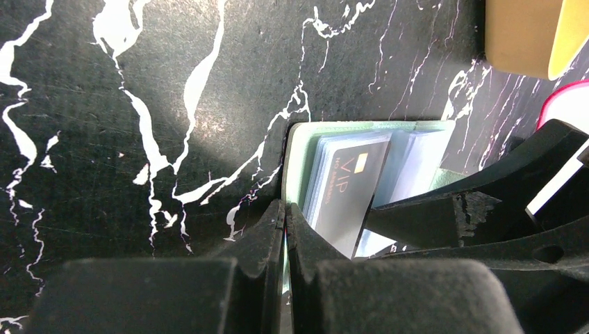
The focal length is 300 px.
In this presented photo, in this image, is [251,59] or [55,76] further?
[251,59]

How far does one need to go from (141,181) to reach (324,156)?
0.078 metres

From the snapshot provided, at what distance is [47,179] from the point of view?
0.284 ft

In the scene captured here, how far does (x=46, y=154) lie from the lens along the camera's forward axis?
0.084 meters

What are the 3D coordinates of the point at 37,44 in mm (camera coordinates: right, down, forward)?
(-63, -31, 74)

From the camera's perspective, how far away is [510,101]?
0.994 feet

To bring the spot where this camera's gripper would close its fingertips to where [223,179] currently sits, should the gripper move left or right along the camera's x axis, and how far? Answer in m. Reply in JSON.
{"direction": "left", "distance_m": 0.025}

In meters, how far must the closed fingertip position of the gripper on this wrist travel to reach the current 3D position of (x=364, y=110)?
0.067

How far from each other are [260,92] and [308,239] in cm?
6.1

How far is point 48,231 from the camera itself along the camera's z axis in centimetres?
9.2

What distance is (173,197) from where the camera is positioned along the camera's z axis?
11.4 cm

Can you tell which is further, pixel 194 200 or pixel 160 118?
pixel 194 200

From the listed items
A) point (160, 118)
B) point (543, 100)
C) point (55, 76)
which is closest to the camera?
point (55, 76)

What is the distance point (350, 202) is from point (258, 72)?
0.093m

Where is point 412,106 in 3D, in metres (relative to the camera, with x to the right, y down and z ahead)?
(0.080, -0.040, 0.192)

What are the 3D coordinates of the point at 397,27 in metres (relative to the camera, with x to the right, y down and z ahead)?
(0.056, -0.073, 0.153)

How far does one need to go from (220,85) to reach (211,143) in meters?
0.022

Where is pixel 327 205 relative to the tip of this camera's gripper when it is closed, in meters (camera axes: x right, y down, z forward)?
(0.023, 0.001, 0.009)

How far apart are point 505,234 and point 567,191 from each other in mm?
40

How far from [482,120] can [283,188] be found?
23.1 centimetres

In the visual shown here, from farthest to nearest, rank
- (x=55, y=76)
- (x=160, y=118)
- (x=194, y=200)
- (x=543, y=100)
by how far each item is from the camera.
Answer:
1. (x=543, y=100)
2. (x=194, y=200)
3. (x=160, y=118)
4. (x=55, y=76)

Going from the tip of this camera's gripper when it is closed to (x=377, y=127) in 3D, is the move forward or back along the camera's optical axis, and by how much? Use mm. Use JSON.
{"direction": "forward", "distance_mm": 23}

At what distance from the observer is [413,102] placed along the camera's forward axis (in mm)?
191

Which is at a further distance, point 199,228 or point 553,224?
point 553,224

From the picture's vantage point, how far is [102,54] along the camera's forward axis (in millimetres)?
83

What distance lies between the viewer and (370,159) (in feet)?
0.552

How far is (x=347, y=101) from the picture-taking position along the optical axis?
0.499 ft
